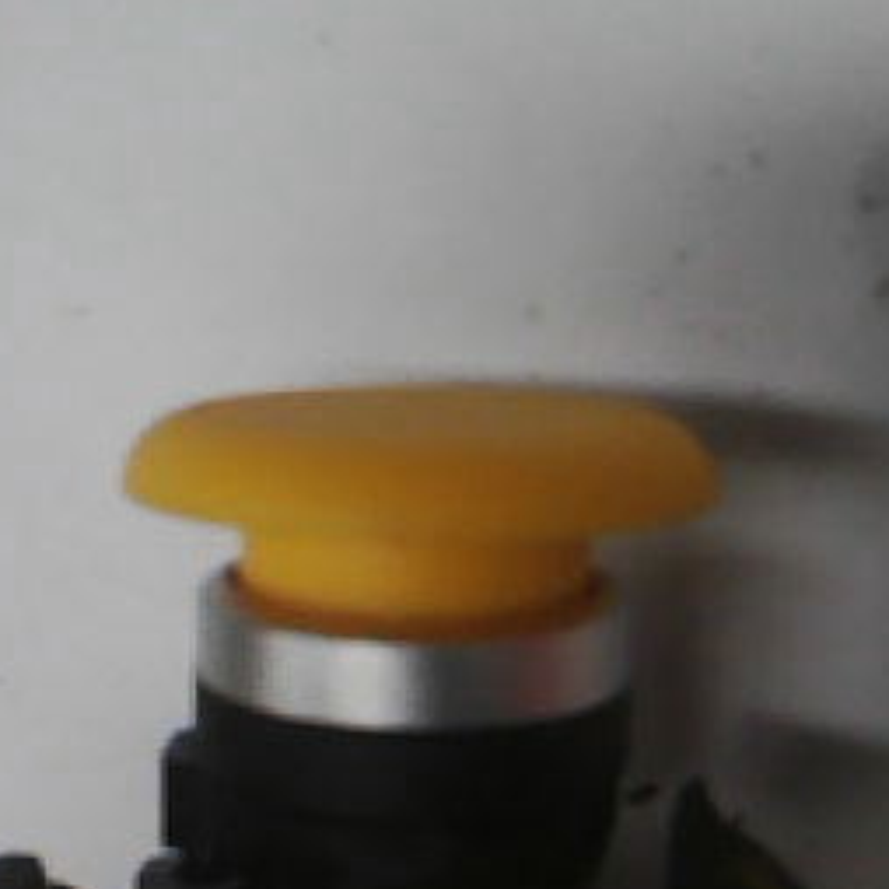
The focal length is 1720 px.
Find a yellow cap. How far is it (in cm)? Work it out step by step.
Position in the image: (400, 512)
Endpoints: (162, 511), (701, 511)
Span in the image = 701 - 162 = 539 px
Actual span ≈ 3.3 cm
Depth = focal length · actual span / span in the image = 1720 · 3.3 / 539 = 10.5 cm
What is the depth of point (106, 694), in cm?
15.3
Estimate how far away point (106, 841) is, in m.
0.15
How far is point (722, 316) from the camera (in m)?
0.13
